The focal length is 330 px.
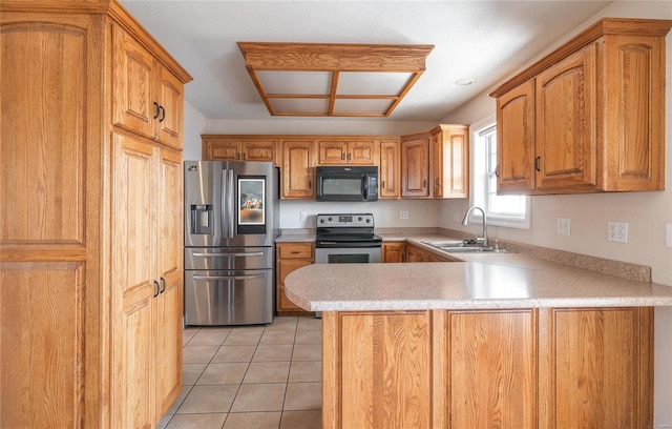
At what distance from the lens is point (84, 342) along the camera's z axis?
136 cm

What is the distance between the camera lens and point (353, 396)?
137cm

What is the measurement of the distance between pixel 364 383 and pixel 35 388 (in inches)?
53.0

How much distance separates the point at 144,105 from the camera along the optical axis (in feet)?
5.29

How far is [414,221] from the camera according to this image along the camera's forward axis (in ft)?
14.8

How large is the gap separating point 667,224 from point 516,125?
0.90 metres

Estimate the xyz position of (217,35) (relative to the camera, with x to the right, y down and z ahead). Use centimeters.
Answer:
(-79, -120, 220)

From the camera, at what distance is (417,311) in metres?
1.39

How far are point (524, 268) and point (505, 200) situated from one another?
3.83ft

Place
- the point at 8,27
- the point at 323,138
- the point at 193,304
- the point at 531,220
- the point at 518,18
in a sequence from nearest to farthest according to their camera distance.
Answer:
1. the point at 8,27
2. the point at 518,18
3. the point at 531,220
4. the point at 193,304
5. the point at 323,138

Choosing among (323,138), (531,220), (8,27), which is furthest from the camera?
(323,138)

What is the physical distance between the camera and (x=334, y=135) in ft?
13.5

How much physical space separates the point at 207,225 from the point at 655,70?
3.48 meters

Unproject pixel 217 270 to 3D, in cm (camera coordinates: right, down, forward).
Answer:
(-124, 59, 345)

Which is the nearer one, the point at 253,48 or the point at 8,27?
the point at 8,27

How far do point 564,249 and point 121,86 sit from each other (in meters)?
2.68

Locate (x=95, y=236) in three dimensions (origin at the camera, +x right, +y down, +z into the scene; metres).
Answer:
(-0.99, 0.09, 1.34)

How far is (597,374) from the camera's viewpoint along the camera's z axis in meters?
1.42

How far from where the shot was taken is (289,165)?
4.08 m

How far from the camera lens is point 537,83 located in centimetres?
185

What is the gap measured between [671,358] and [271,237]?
3078mm

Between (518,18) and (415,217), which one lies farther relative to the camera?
(415,217)

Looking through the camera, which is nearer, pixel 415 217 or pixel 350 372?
pixel 350 372
